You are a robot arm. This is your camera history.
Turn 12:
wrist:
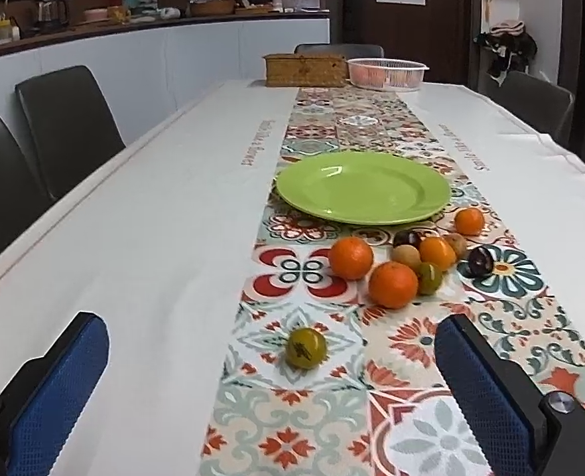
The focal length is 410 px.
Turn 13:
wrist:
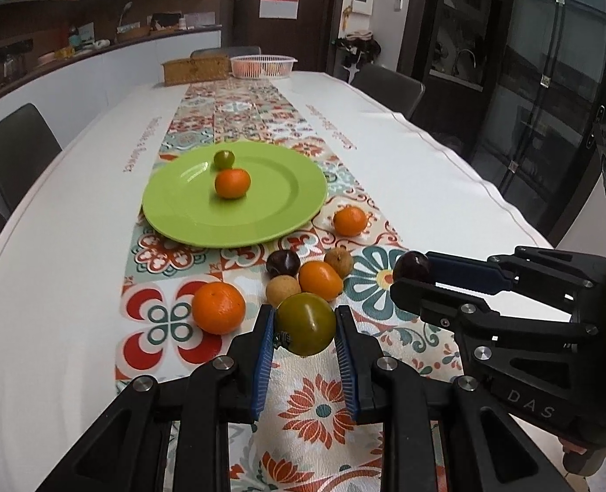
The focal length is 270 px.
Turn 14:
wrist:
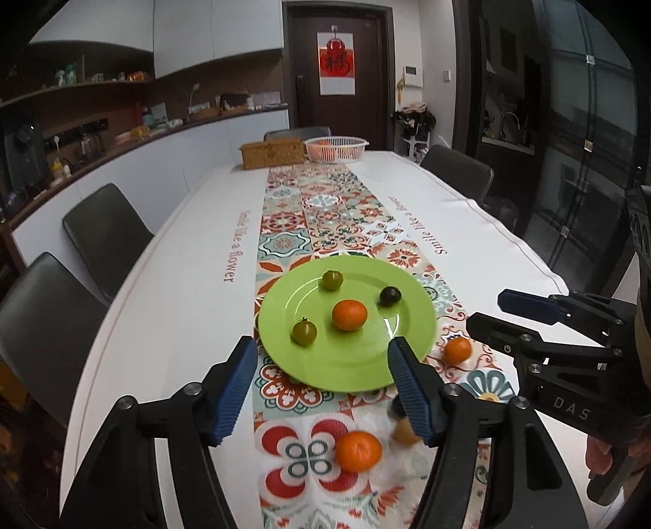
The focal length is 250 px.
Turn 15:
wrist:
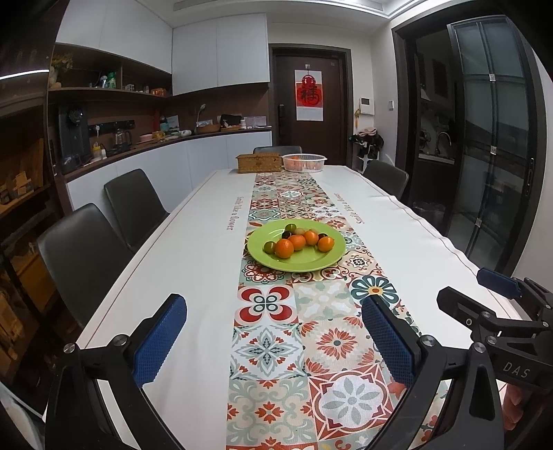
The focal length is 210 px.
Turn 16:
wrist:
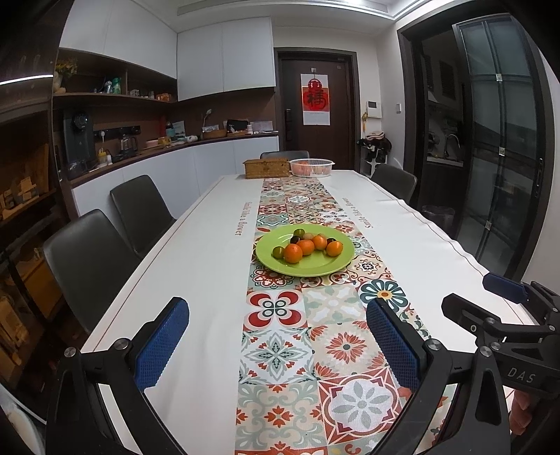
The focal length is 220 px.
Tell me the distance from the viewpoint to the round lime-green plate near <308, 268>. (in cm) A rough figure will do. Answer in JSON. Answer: {"answer_cm": 43}
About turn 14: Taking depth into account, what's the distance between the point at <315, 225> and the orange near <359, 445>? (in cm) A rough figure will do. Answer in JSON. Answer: {"answer_cm": 43}
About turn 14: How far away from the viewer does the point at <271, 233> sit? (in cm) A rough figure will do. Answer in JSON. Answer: {"answer_cm": 50}
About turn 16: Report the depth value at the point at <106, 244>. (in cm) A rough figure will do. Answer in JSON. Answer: {"answer_cm": 68}
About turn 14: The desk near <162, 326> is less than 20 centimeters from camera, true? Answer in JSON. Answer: {"answer": false}
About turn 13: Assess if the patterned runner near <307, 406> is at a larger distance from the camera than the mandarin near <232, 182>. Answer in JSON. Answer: {"answer": false}
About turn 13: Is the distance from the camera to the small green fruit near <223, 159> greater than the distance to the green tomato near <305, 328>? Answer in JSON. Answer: {"answer": true}
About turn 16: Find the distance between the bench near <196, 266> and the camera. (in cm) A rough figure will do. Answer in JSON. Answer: {"answer_cm": 47}
